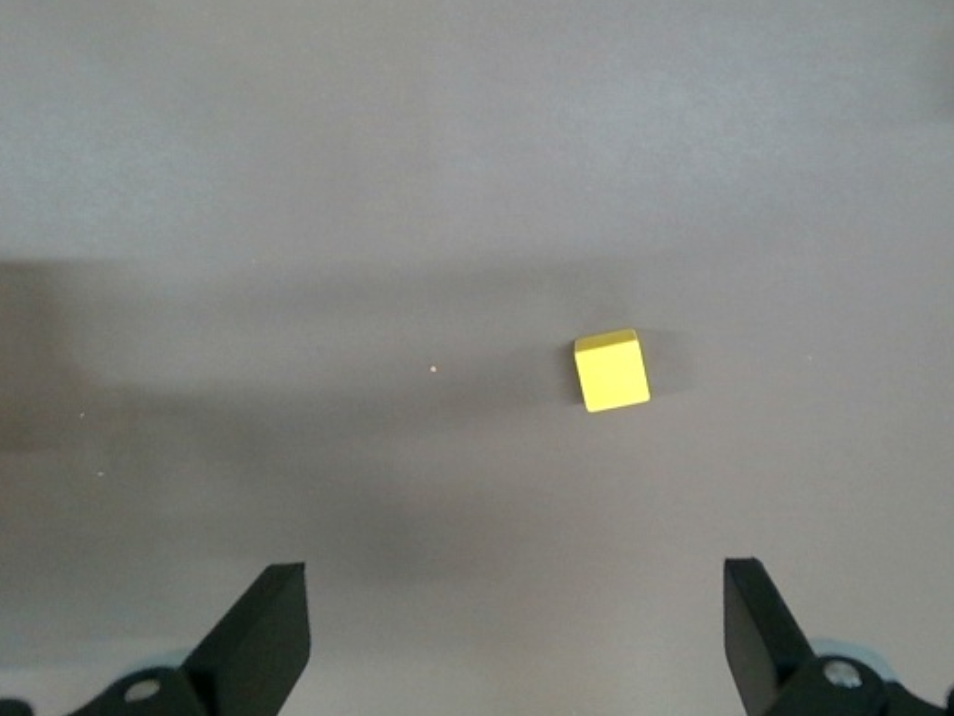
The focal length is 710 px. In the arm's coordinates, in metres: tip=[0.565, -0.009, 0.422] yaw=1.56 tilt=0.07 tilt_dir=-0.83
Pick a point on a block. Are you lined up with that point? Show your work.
Block: at (608, 359)
Spot straight below the gripper: (572, 303)
Error right in the picture ~ 0.029 m
Error up in the picture ~ -0.038 m
Picture right, in the arm's axes = (cos(yaw), sin(yaw)) = (cos(1.56), sin(1.56)) = (0.011, 1.000)
Picture up, in the arm's axes = (-sin(yaw), cos(yaw)) = (-1.000, 0.011)
Move = error right * picture right + error up * picture up = 0.029 * (0.011, 1.000) + (-0.038) * (-1.000, 0.011) = (0.038, 0.029) m
New position = tip + move = (0.565, -0.009) + (0.038, 0.029) = (0.603, 0.020) m
Length of the move = sqrt(0.038**2 + 0.029**2) = 0.048 m
Lined up (within 0.02 m)? 0.048 >= 0.02, so no
